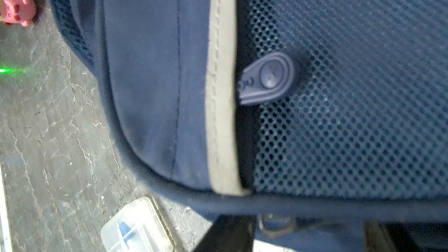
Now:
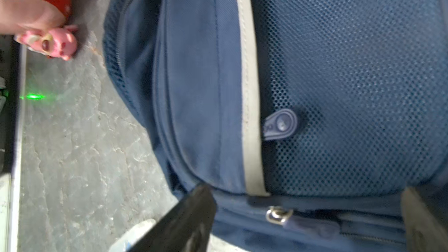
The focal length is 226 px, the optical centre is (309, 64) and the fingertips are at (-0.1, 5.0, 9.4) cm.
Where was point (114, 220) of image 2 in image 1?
[105, 198]
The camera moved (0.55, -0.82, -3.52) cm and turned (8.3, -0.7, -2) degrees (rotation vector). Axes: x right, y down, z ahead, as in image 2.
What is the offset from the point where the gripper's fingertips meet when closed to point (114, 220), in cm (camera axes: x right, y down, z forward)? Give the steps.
In image 1: (105, 198)
Lens distortion: small
With the camera's turn undone = (105, 198) rotated by (-8.3, 0.7, 2) degrees = (84, 237)
Shift in x = 84 - 114 = -30 px
Pixels from centre = 84 - 309 = -225 px
Depth = (focal length × move right - pixels from centre × move ahead) / shift = (226 × 0.55 - (-225) × (-3.52)) / (-30) = (124.3 - 792) / (-30) = -667.7 / (-30) = 22.3 cm
Right of the camera ≈ -19.3 cm
Down from the camera ≈ 14.5 cm
Offset = (right, down, depth) - fingertips = (-19.3, 14.5, 22.3) - (-0.1, 5.0, 9.4) = (-19.2, 9.5, 12.9) cm
Between the fingers? no
